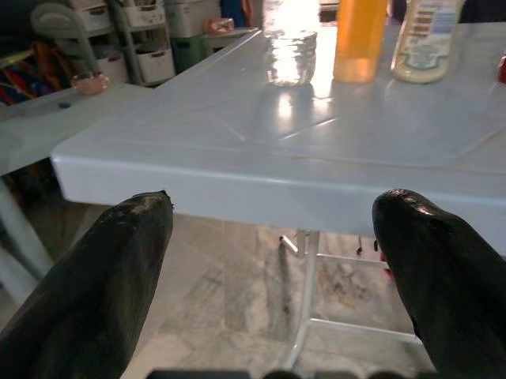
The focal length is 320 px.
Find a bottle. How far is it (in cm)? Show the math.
Position in the image: (360, 17)
Opposite edges: (337, 39), (381, 42)
Size in the image = √((381 - 337)² + (42 - 39)²) = 44 px
True size ≈ 4.9 cm
Depth = focal length · true size / size in the image = 320 · 4.9 / 44 = 35.6 cm
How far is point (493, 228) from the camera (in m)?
0.187
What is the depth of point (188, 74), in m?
0.464
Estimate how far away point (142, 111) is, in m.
0.343
